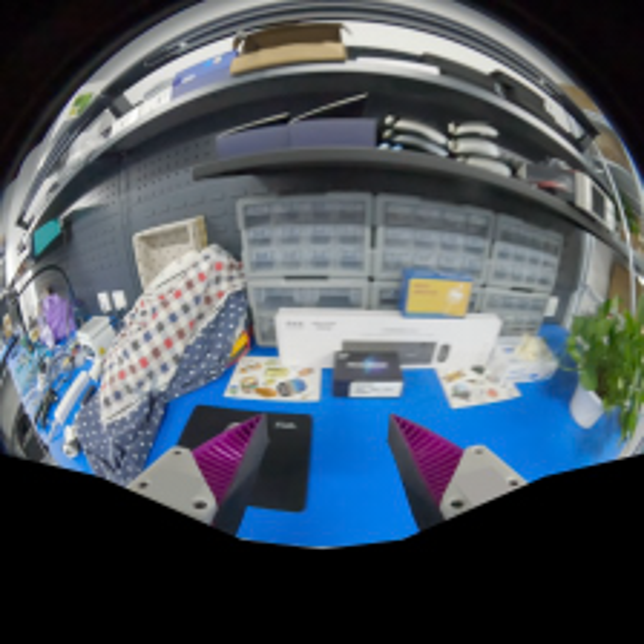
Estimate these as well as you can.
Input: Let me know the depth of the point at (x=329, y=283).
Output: 22.2 in
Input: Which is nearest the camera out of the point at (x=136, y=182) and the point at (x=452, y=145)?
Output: The point at (x=452, y=145)
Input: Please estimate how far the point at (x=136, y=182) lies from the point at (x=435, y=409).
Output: 44.3 in
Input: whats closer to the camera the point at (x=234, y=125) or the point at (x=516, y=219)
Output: The point at (x=516, y=219)
